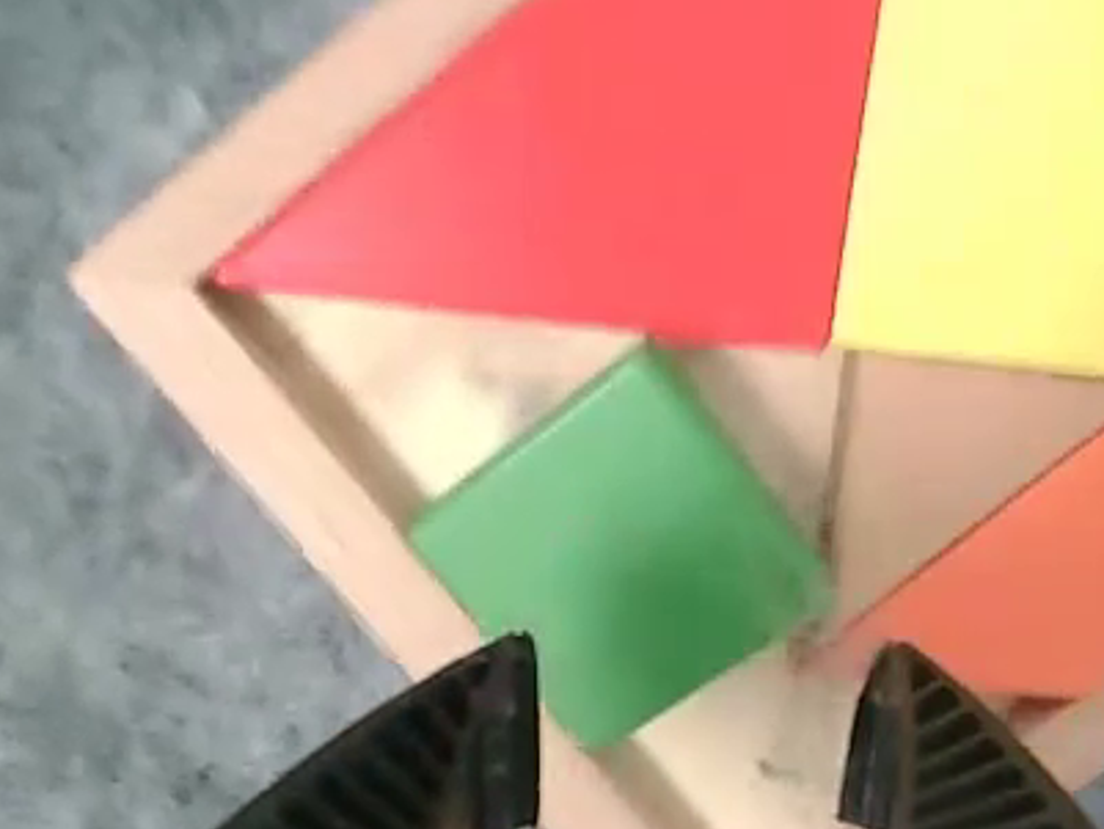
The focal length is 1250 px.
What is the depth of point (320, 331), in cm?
14.7
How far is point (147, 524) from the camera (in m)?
0.15
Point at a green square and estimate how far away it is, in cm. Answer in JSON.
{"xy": [620, 535], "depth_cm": 14.2}
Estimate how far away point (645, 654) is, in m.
0.14
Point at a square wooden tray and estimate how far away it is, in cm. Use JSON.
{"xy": [700, 827], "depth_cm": 15.7}
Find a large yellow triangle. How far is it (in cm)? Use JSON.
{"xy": [1072, 207], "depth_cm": 13.7}
